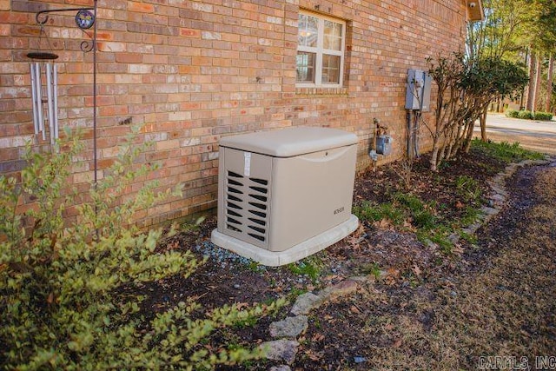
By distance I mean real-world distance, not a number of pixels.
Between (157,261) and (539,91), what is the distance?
45151 millimetres

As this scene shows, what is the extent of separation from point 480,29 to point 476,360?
1569 centimetres

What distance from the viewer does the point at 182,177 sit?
184 inches

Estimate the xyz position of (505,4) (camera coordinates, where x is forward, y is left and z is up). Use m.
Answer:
(18.56, -9.65, 7.68)

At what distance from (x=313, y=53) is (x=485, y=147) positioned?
312 inches

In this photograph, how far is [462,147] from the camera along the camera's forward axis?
36.7 feet

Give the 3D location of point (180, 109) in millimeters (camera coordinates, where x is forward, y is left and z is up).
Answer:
(4504, 1008, 788)

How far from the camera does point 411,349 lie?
10.3 ft

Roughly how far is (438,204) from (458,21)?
23.1 feet

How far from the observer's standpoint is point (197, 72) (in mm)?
4605

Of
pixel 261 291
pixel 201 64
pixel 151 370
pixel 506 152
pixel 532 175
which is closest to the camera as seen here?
pixel 151 370

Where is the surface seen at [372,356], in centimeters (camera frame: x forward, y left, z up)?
(302, -65, -118)

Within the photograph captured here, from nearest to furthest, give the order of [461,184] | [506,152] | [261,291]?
1. [261,291]
2. [461,184]
3. [506,152]

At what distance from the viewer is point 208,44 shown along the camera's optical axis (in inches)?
183

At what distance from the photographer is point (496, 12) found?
1902 cm

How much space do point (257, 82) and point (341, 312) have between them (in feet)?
9.99

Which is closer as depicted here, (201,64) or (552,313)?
(552,313)

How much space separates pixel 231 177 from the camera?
4188mm

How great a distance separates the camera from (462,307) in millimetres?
3770

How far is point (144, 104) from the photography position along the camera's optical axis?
4.18 m

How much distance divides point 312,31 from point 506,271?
4.23 m

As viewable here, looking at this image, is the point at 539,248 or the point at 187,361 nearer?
the point at 187,361

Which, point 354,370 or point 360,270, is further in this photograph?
point 360,270
